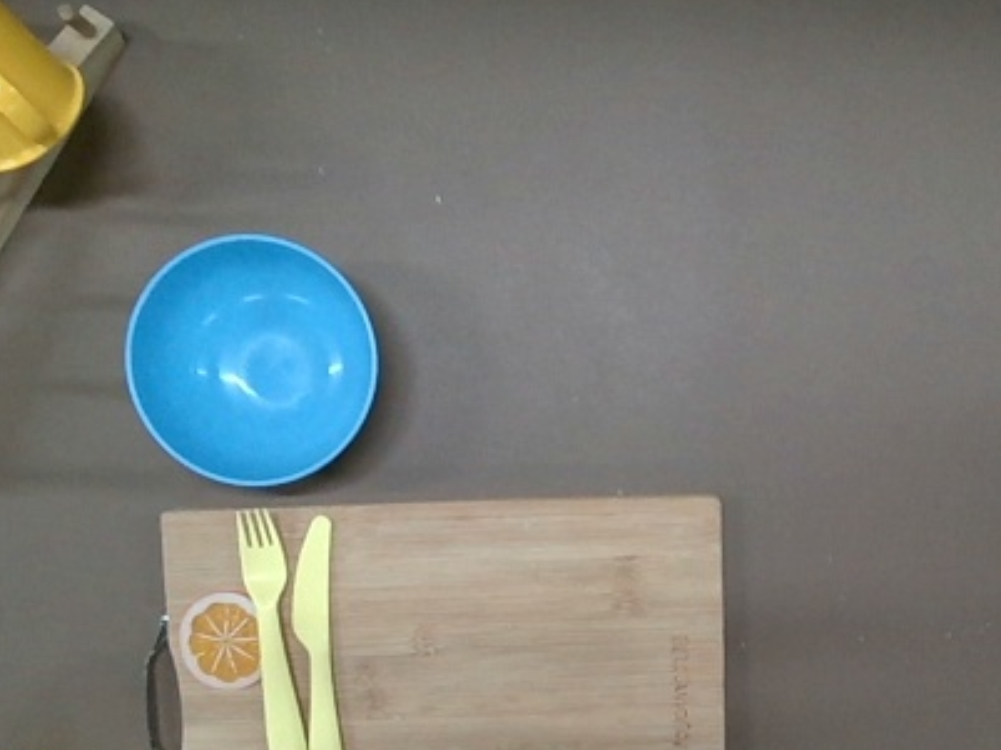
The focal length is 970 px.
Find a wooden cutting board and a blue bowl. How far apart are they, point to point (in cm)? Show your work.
Wooden cutting board: at (509, 678), depth ≈ 57.6 cm
Blue bowl: at (252, 360), depth ≈ 55.8 cm
Offset across the image ≈ 23.8 cm
Depth offset = 57.6 - 55.8 = 1.8 cm
Distance = √(offset across the image² + depth offset²) = √(23.8² + 1.8²) = 23.9 cm
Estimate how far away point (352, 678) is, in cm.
57.3
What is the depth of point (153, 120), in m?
0.557
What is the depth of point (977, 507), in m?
0.594
